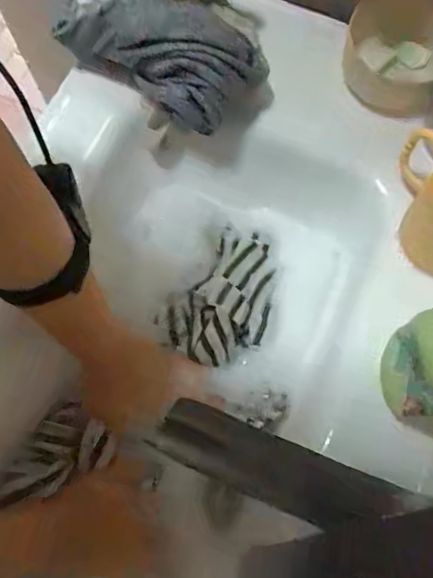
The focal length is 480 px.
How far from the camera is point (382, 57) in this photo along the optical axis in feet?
1.653

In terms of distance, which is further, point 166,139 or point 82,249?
point 166,139

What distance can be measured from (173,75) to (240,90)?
0.207 ft

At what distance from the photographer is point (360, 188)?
0.485m

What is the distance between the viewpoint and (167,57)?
43.2 centimetres

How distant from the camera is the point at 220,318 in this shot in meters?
0.499

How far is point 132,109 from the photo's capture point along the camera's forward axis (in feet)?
1.619

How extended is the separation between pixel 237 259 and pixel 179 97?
172 mm

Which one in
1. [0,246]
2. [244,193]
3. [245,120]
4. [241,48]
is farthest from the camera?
[244,193]

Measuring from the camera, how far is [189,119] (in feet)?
1.584

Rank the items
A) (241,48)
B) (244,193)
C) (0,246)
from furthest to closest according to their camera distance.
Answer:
(244,193)
(241,48)
(0,246)

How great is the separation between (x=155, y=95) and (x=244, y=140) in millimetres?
97

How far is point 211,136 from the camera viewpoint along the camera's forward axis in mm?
494

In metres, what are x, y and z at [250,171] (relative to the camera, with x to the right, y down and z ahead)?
(0.037, -0.124, 0.513)

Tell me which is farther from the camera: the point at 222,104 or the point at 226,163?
the point at 226,163

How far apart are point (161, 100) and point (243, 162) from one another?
0.102 meters

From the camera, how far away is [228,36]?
1.383ft

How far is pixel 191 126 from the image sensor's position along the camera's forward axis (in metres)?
0.490

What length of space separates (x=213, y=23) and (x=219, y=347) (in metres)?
0.303

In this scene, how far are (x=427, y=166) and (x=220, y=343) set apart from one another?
0.263 meters

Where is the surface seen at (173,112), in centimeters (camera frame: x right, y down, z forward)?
(-4.2, -17.4, 48.2)

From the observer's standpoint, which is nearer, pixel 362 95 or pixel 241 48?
pixel 241 48

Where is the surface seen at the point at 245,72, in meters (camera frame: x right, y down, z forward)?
(0.026, -0.194, 0.436)
